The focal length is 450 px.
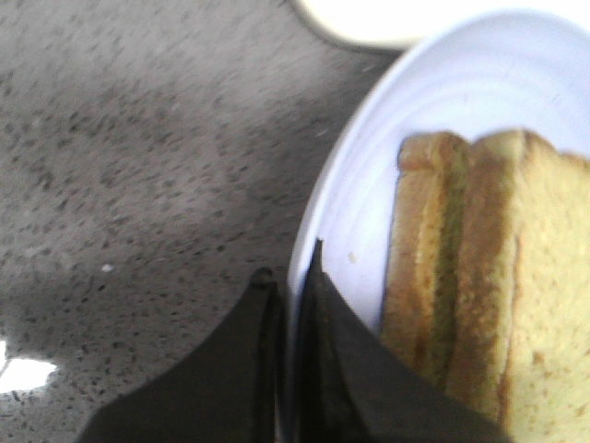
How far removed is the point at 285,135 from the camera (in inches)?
7.23

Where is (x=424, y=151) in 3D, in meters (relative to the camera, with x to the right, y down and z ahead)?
(0.048, -0.018, 0.168)

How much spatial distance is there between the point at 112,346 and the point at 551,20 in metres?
0.195

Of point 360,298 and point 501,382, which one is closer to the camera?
point 501,382

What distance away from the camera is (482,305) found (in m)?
0.147

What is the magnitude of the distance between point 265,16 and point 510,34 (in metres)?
0.094

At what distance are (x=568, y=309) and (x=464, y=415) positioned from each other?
111 mm

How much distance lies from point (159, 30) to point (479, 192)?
0.431ft

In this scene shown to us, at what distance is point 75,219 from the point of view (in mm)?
158

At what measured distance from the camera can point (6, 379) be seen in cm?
14.8

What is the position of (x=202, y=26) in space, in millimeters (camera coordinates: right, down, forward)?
(-36, -68, 177)

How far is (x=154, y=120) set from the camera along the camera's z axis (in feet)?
0.555

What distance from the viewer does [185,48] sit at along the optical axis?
17.5 centimetres

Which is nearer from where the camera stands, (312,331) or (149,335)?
(312,331)

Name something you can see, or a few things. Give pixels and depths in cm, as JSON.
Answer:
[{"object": "sandwich", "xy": [498, 295], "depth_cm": 14.3}]

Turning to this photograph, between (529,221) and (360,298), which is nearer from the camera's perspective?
(529,221)

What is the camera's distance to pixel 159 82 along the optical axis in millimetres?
171

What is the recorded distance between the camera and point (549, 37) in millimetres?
174
